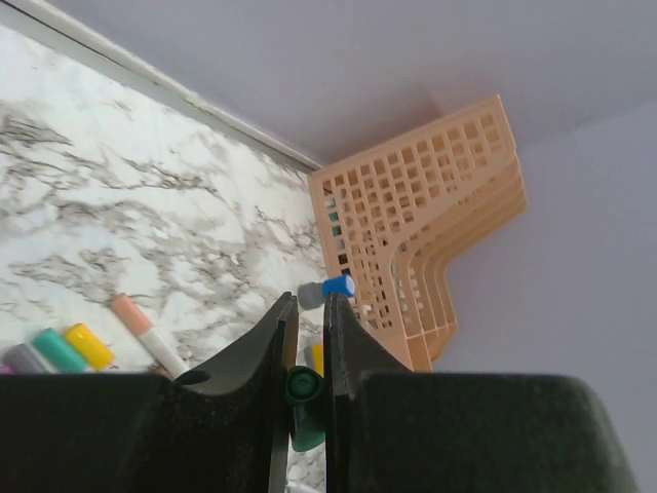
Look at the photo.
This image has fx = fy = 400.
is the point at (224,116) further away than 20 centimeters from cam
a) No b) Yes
b
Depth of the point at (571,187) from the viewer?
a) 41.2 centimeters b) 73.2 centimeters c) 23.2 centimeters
b
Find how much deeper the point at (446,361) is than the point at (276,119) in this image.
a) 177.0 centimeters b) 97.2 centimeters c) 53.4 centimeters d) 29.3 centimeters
d
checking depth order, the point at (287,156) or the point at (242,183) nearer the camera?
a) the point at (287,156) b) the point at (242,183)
b
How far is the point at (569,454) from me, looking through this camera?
3.1 centimeters
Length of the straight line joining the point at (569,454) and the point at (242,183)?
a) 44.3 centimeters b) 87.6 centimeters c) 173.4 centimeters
a
